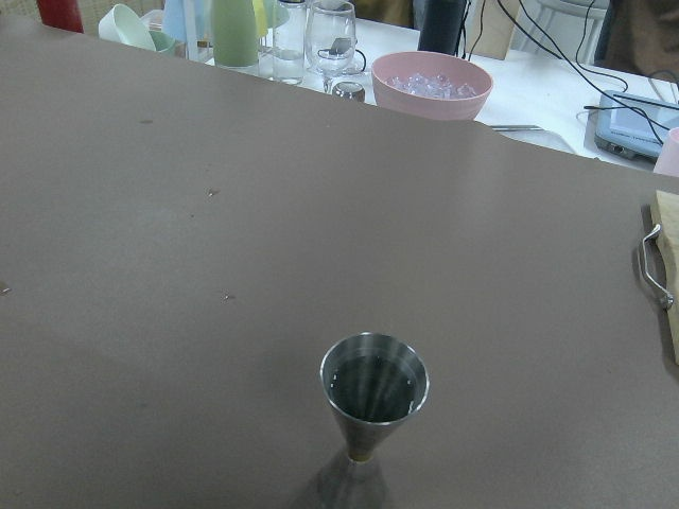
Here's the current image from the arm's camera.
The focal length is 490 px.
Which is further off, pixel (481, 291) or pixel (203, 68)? pixel (203, 68)
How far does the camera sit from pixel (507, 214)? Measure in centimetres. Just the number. 51
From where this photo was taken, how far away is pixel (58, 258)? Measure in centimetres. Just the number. 42
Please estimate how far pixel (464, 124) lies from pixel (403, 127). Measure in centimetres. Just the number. 8
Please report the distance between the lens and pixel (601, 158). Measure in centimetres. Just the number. 83
